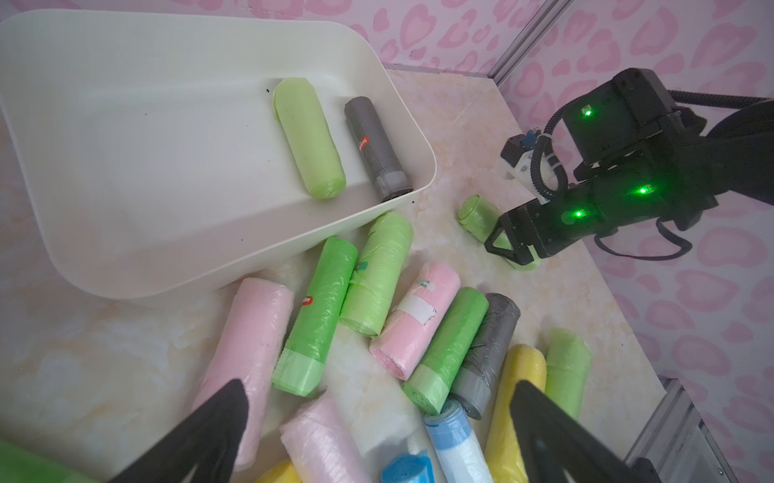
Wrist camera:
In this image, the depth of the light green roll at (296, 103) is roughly 33 cm.
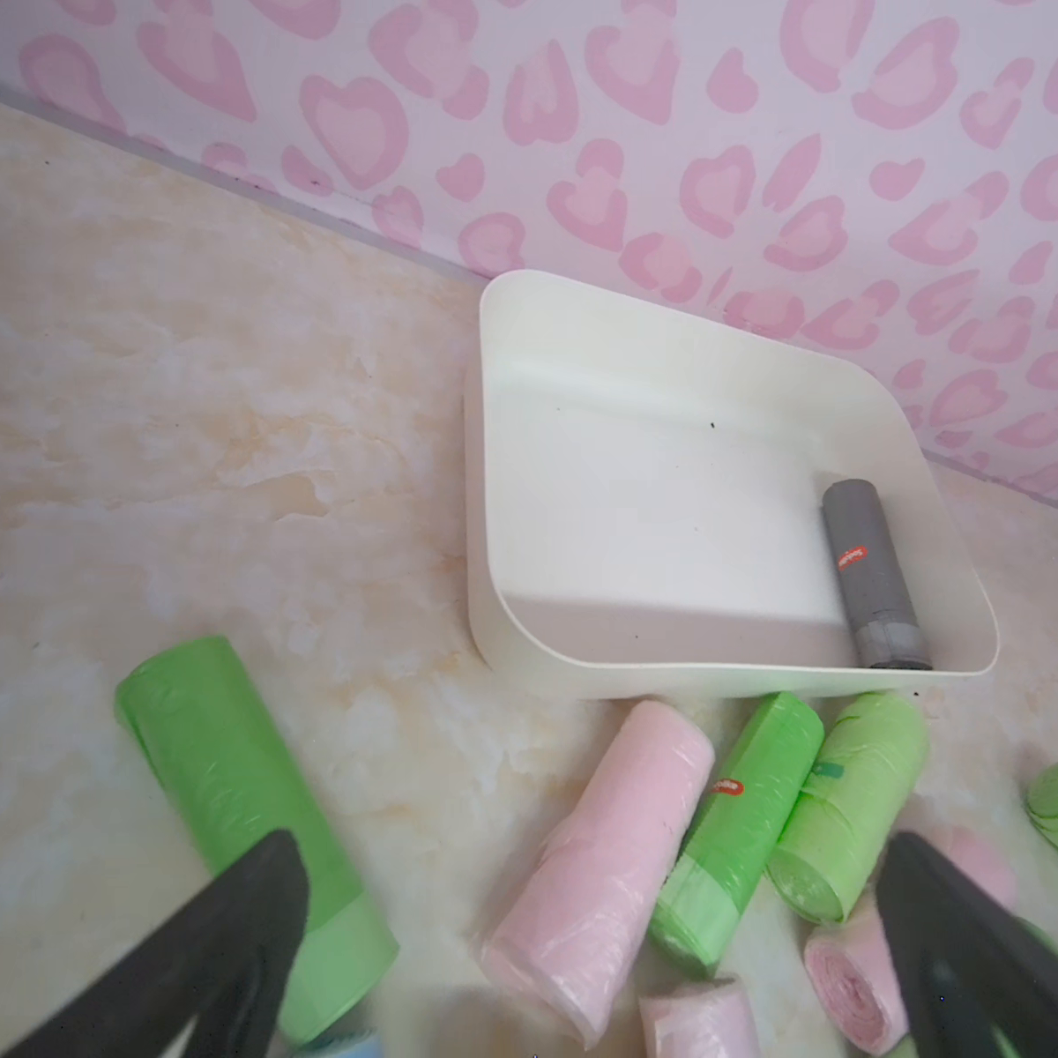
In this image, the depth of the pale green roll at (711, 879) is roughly 28 cm.
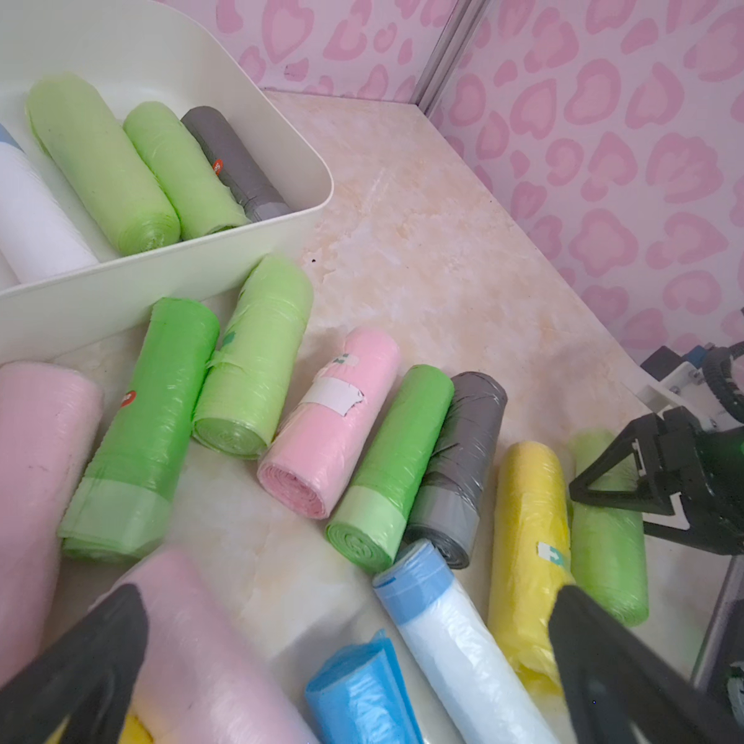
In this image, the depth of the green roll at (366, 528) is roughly 24 cm.
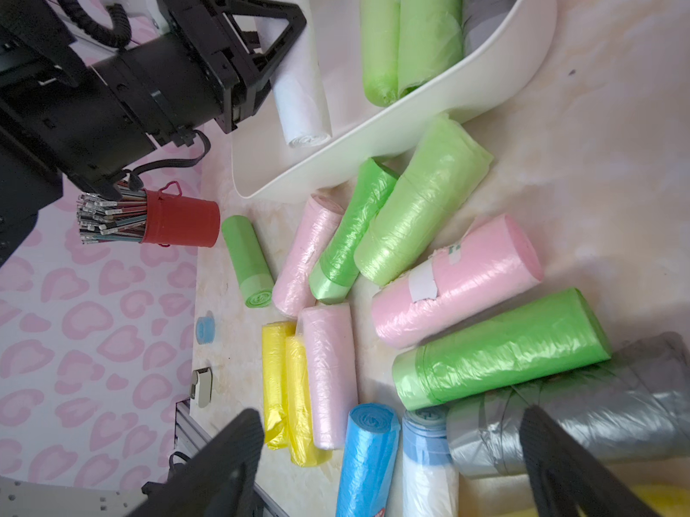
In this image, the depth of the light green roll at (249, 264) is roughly 42 cm.
